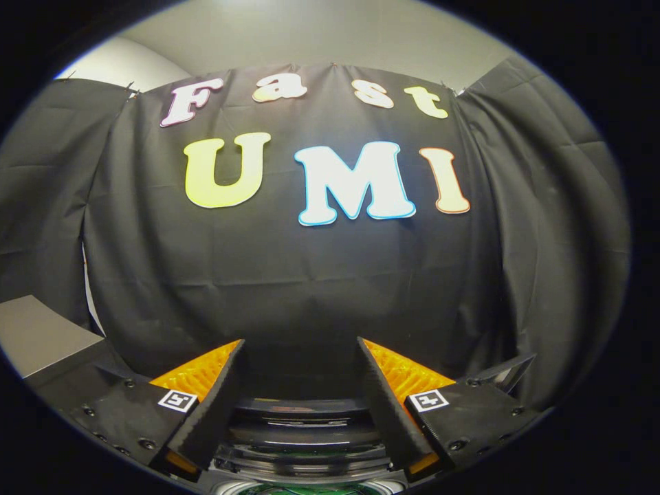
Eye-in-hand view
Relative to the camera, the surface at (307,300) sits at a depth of 643 mm.
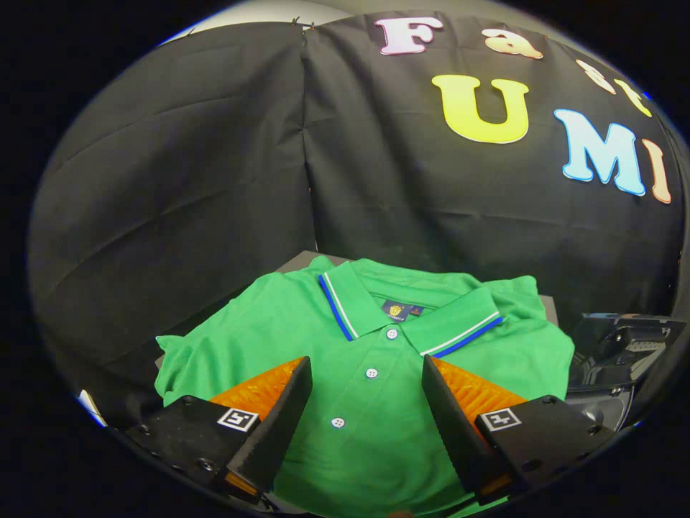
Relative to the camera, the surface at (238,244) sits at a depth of 699 mm.
